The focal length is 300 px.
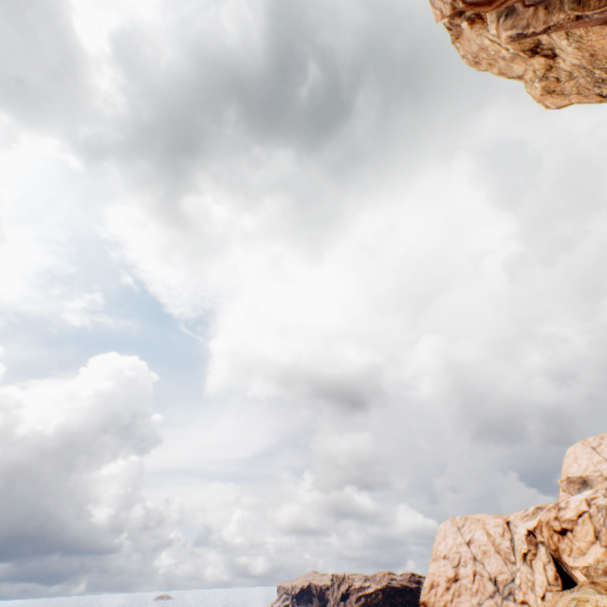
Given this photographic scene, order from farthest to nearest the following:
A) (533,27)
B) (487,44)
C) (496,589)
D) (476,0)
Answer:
(496,589) > (487,44) > (533,27) > (476,0)

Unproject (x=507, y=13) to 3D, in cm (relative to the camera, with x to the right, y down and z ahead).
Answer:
(542, -768, 805)

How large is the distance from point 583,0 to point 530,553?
264 ft

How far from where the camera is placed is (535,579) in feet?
174

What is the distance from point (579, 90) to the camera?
15242 mm

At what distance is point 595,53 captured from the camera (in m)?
12.7

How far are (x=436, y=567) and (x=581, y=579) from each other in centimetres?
4344

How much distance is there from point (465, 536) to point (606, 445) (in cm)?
4039

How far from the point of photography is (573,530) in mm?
49469

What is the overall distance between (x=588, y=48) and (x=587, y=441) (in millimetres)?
93724

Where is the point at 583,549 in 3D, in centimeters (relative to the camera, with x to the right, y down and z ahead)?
(4378, 3844, 4741)

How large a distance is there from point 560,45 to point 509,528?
304 feet

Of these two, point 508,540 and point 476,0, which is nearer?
point 476,0

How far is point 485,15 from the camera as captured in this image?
14.8m

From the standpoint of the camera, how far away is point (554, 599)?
4159 centimetres

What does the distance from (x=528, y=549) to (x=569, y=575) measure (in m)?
6.96

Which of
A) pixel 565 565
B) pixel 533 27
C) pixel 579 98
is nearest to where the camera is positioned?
pixel 533 27

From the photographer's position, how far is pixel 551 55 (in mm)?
14930

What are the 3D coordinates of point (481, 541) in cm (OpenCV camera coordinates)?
(4409, 5891, 7525)

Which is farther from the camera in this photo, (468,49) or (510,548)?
(510,548)

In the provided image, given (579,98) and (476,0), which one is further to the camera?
(579,98)

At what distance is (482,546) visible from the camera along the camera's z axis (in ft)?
243

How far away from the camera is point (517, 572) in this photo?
57.9m
